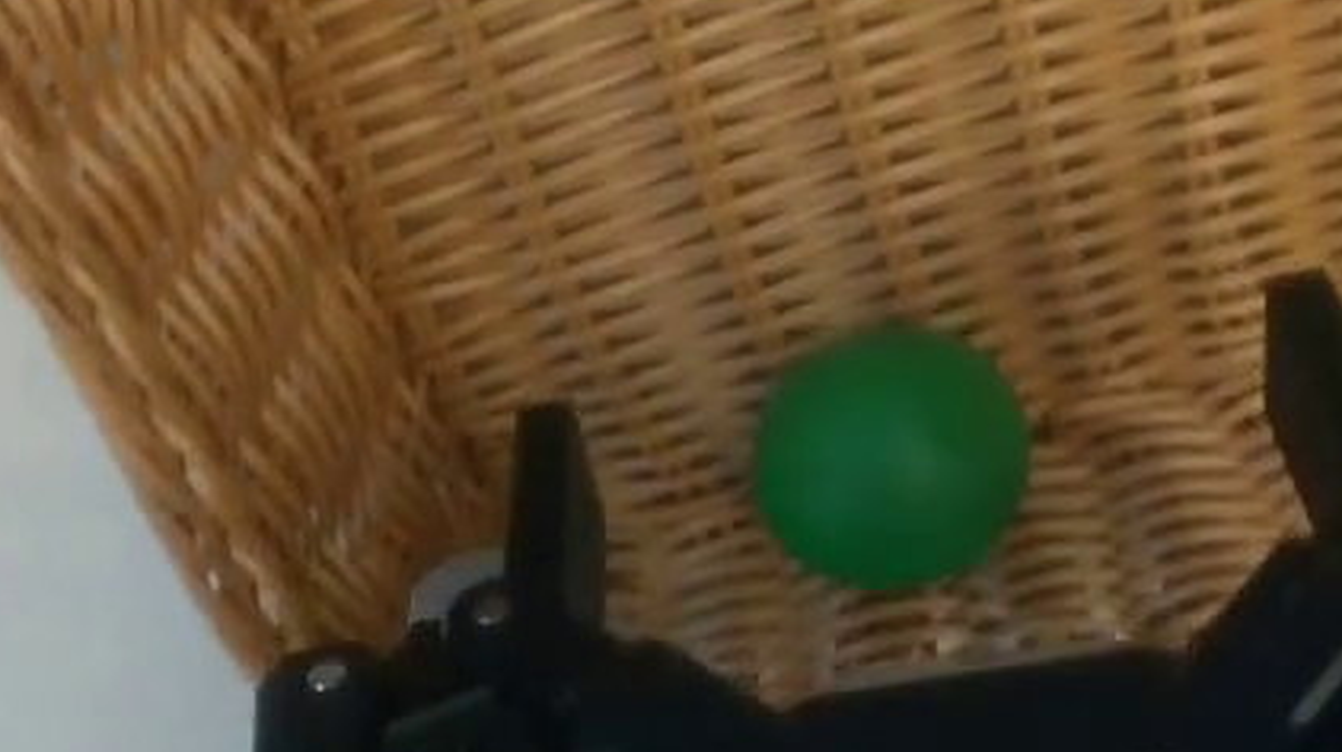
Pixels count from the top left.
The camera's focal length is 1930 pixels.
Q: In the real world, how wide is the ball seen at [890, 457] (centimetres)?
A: Maybe 4.4 centimetres.
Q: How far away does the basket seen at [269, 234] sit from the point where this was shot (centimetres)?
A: Looks like 30.2 centimetres.
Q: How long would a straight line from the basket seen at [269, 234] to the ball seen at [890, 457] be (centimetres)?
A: Best guess: 10.3 centimetres.
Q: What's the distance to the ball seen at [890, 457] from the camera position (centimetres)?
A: About 30.3 centimetres.
